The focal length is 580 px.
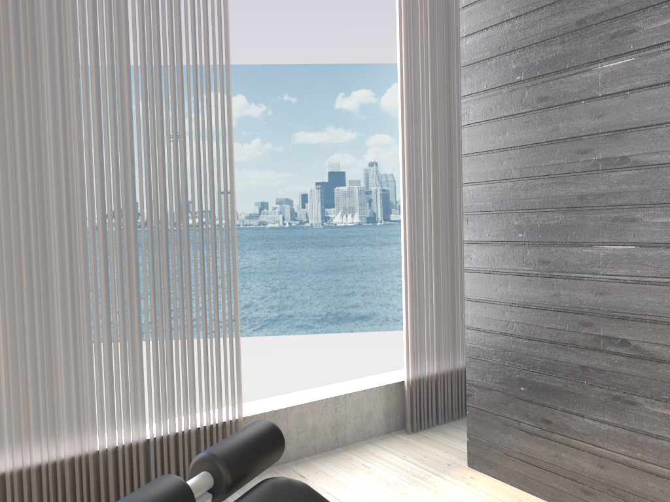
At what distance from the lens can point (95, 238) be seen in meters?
2.16

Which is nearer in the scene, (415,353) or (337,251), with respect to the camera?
(415,353)

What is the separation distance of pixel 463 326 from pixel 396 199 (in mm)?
28987

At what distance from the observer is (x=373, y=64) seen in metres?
31.5

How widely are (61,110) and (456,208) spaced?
1.99 m

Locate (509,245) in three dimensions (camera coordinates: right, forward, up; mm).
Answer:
(707, 2353, 23)

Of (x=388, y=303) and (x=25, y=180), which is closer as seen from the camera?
(x=25, y=180)

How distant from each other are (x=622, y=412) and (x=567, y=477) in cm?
38

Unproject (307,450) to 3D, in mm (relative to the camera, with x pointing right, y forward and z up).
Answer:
(-129, 2762, -951)

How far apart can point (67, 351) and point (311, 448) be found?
4.03 feet

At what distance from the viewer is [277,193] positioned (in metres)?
31.5

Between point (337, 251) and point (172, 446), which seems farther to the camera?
point (337, 251)

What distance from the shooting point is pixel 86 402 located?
85.6 inches

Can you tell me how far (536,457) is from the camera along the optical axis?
90.3 inches

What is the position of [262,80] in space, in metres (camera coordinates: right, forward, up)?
(-3.88, 31.14, 9.15)

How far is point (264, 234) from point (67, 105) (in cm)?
2958

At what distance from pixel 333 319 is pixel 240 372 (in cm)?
2970

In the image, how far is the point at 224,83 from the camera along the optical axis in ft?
102

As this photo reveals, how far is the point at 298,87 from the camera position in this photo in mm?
31310

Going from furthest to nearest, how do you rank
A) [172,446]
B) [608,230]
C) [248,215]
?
[248,215]
[172,446]
[608,230]

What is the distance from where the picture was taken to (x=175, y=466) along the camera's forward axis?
91.9 inches

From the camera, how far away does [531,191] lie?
2254 millimetres

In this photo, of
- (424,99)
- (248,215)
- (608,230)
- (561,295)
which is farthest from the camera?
(248,215)
